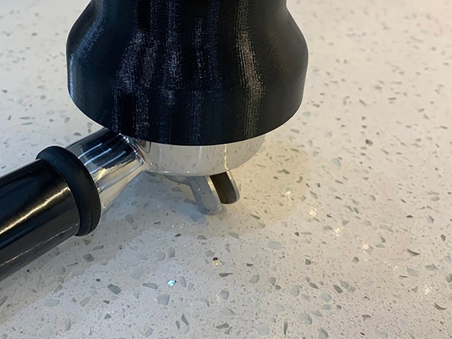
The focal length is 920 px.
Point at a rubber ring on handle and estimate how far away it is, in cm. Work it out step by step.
Pixel: (76, 185)
Opposite edges: (54, 146), (97, 224)
Size in the image = sqrt((97 - 54)^2 + (224 - 146)^2) = 89 px
Actual size: about 2.7 cm
Distance = focal length * actual size / size in the image = 920 * 2.7 / 89 = 27.9 cm
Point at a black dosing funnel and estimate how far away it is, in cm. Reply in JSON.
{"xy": [186, 29], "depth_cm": 25.3}
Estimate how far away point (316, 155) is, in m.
0.343
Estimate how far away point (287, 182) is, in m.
0.326
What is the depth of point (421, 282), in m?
0.284
